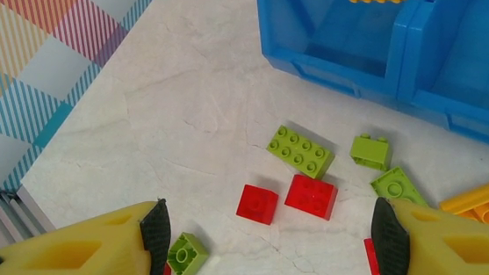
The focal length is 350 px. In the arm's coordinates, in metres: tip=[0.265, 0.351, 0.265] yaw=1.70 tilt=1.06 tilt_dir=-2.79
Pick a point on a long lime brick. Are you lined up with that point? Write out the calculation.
Long lime brick: pixel (299, 151)
Where the gripper would land if lowered straight down: (383, 273)
Offset right in the picture: about -0.060 m
Offset up in the picture: about 0.112 m
Picture right, in the arm's axes = (cos(yaw), sin(yaw)) = (cos(1.70), sin(1.70)) = (-0.129, 0.992)
Picture up, in the arm's axes = (-sin(yaw), cos(yaw)) = (-0.992, -0.129)
Move = offset right * picture right + offset up * picture up = -0.060 * (-0.129, 0.992) + 0.112 * (-0.992, -0.129) = (-0.103, -0.074) m
New position = tip + move = (0.265, 0.351) + (-0.103, -0.074) = (0.162, 0.277) m
Distance to move = sqrt((-0.103)^2 + (-0.074)^2) = 0.127 m
Lined up (within 0.02 m)? 0.127 >= 0.02, so no
